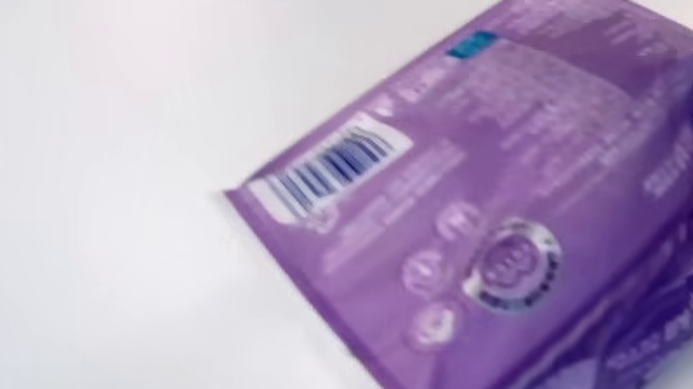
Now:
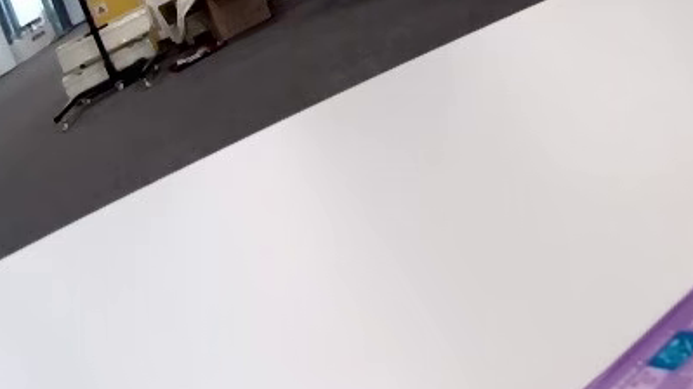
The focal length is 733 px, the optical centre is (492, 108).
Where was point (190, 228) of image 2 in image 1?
out of view
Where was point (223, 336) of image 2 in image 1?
[111, 44]
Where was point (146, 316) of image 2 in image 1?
[45, 34]
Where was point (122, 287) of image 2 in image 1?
[25, 10]
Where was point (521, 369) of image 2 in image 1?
[364, 70]
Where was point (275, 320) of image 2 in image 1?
[158, 27]
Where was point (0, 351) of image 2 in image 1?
out of view
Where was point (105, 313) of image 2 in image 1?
[8, 36]
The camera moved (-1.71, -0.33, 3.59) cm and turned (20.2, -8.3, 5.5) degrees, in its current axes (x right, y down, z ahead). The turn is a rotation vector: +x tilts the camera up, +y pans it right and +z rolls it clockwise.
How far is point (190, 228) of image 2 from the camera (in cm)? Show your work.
Match in image 1: out of view, so can't triangulate
Depth: about 49.6 cm
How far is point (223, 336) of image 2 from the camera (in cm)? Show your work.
Match in image 1: (111, 44)
Lens distortion: too large to triangulate
Depth: about 34.7 cm
